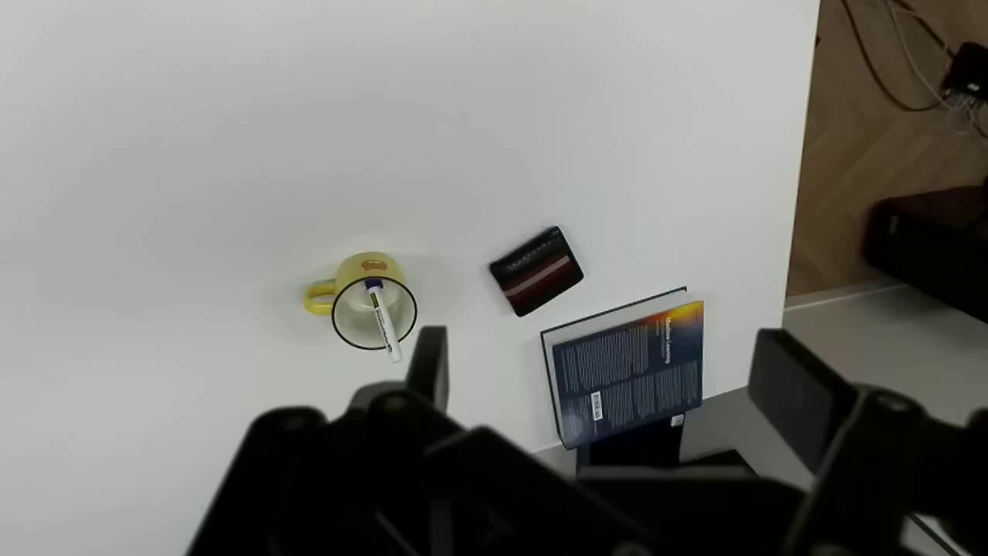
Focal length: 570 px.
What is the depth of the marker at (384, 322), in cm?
68.4
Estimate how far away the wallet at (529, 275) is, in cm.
76.5
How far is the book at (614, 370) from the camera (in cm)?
88.9
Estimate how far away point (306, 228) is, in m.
0.67
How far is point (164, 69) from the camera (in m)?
0.56
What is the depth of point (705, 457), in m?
1.26
